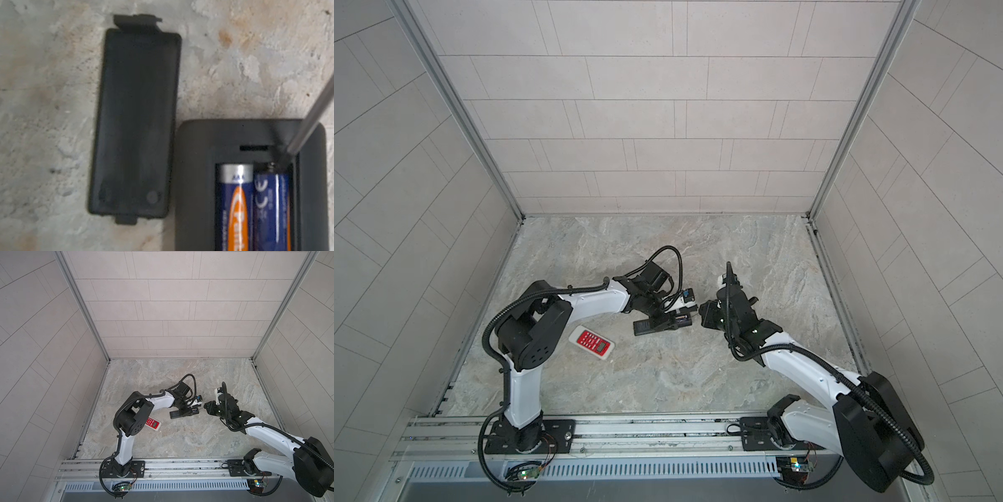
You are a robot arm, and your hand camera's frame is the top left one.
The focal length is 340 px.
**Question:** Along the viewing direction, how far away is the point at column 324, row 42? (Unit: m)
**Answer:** Approximately 0.104 m.

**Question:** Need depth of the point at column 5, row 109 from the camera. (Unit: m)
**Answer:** Approximately 0.123 m.

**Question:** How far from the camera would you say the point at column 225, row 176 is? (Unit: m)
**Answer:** Approximately 0.092 m.

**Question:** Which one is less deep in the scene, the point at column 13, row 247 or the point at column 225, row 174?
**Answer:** The point at column 225, row 174.

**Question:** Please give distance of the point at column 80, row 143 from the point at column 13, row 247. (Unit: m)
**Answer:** Approximately 0.034 m.

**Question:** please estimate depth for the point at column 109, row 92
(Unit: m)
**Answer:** Approximately 0.113 m.

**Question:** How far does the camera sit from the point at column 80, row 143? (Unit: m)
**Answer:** Approximately 0.118 m.

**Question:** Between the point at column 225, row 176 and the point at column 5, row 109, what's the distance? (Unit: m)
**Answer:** Approximately 0.074 m.

